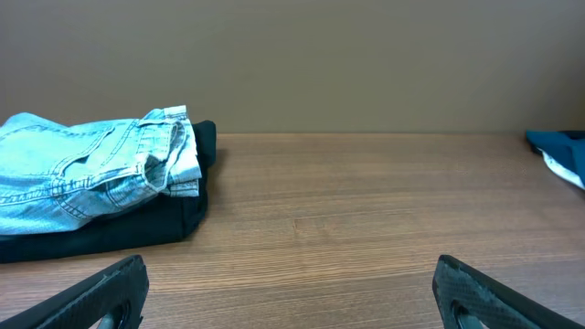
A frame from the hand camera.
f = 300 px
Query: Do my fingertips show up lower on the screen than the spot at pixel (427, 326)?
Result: No.
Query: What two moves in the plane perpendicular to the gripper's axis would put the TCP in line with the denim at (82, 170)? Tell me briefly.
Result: Shift 22.7 centimetres to the left and 7.3 centimetres down.
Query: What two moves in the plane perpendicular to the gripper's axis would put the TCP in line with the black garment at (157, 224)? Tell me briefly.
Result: Go 14.5 centimetres to the left and 12.5 centimetres down.
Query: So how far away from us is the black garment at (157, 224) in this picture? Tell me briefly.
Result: Roughly 31.9 centimetres.
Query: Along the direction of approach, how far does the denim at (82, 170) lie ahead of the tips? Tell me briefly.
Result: 21.2 centimetres more.
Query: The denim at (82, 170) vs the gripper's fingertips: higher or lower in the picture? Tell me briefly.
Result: In the picture, the denim at (82, 170) appears higher than the gripper's fingertips.
